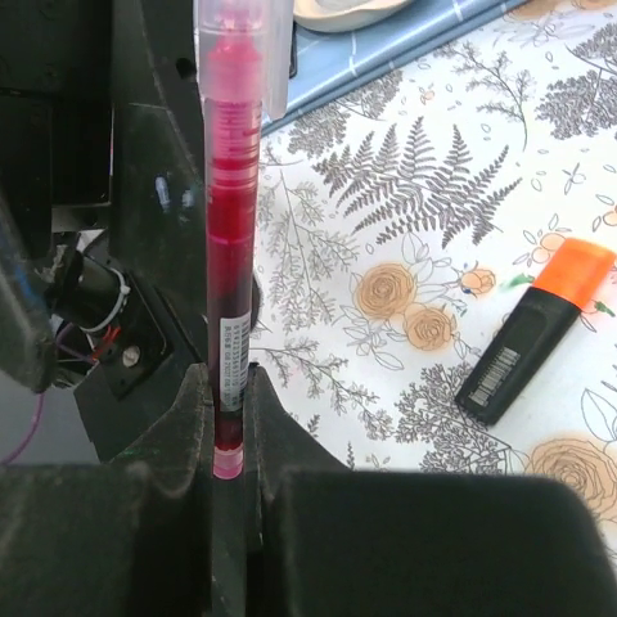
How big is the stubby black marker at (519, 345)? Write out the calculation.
Real size ≈ 10.6 cm
Edges: (469, 414), (595, 245)
Size in the image = √((595 − 469)² + (414 − 245)²) = 211 px
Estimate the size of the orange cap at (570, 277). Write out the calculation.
Real size ≈ 3.2 cm
Edges: (558, 296), (593, 244)
Size in the image = √((593 − 558)² + (296 − 244)²) = 63 px
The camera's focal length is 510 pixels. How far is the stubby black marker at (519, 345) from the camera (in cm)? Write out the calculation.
Distance = focal length × real size ÷ size in the image = 510 × 10.6 ÷ 211 = 25.6 cm
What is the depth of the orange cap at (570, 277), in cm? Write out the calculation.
Distance = focal length × real size ÷ size in the image = 510 × 3.2 ÷ 63 = 25.9 cm
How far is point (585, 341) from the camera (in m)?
0.252
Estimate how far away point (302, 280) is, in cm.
37.1
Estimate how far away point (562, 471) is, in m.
0.237
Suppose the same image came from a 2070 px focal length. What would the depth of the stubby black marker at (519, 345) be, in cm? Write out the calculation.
Distance = focal length × real size ÷ size in the image = 2070 × 10.6 ÷ 211 = 104.0 cm
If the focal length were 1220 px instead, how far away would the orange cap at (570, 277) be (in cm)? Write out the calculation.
Distance = focal length × real size ÷ size in the image = 1220 × 3.2 ÷ 63 = 62.0 cm
